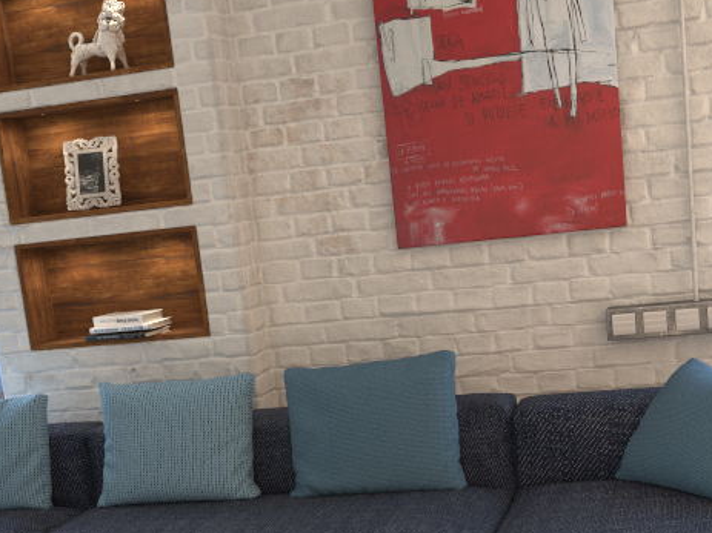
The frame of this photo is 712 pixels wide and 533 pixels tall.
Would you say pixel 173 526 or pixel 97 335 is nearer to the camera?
pixel 173 526

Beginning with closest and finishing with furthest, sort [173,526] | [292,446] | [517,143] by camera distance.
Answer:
[173,526]
[292,446]
[517,143]

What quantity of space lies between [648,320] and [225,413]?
1363mm

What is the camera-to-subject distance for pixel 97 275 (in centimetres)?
484

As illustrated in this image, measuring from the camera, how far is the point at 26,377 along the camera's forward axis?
4.76m

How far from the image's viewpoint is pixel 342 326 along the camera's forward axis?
4624 mm

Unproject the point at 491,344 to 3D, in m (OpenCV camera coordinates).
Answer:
(0.45, 0.26, 4.49)

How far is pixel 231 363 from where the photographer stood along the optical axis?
4555 mm

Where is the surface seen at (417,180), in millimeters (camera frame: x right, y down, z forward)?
(200, -270, 4479)

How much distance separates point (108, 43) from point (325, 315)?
1.14 metres

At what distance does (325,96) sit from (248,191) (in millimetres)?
411

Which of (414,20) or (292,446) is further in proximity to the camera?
(414,20)

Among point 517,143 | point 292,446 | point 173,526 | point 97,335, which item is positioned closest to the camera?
point 173,526

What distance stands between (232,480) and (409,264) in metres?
0.97

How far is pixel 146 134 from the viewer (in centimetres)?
474

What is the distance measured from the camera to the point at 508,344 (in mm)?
4480

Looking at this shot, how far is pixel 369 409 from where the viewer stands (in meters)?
4.00

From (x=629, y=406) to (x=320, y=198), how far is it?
4.24 feet

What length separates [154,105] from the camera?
4.73 metres

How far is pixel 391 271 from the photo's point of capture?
15.0 ft

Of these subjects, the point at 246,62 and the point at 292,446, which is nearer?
the point at 292,446

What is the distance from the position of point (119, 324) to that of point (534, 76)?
1.61m

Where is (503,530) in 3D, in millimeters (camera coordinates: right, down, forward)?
(399, 710, 3558)
